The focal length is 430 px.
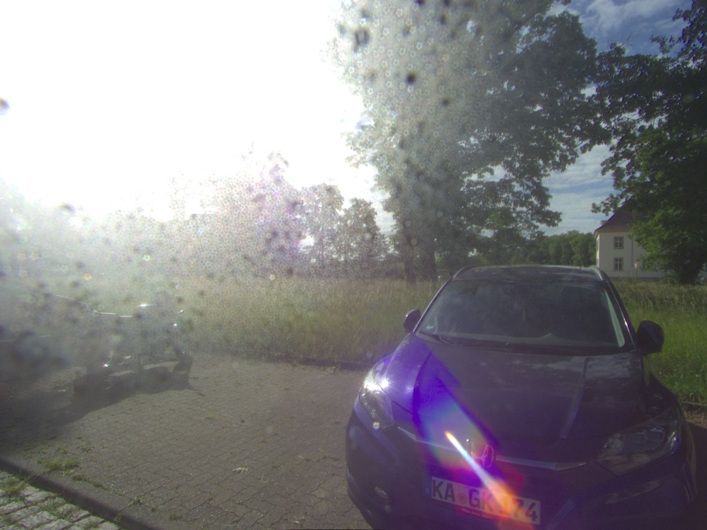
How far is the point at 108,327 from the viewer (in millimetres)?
6204

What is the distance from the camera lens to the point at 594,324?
4.59 metres

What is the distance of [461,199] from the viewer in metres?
26.8

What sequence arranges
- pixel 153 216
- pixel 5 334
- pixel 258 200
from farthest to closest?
pixel 153 216 > pixel 258 200 > pixel 5 334

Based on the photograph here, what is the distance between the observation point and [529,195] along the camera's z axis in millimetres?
27234

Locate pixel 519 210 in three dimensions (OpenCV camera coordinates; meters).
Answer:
(10.55, -3.32, 28.19)

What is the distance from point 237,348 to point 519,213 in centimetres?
2456

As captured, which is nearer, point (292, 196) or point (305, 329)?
point (305, 329)

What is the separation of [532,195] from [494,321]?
24.9m

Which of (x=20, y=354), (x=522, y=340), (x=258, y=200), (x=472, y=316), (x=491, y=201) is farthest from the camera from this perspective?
(x=258, y=200)

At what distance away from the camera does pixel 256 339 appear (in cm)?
811

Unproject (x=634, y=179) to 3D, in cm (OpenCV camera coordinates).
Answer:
(2813, -819, 4513)

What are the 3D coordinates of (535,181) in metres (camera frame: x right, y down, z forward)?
(10.27, -4.53, 25.21)

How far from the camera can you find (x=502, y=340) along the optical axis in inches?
160

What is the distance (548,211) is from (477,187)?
4.46m

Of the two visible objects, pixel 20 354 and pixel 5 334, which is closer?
pixel 20 354

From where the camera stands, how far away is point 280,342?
785 cm

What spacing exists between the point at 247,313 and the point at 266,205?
182 ft

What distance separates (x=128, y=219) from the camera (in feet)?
254

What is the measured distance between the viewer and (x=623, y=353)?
3.59 m

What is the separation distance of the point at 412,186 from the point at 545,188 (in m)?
9.07

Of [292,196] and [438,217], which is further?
[292,196]

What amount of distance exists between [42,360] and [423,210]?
18248 millimetres
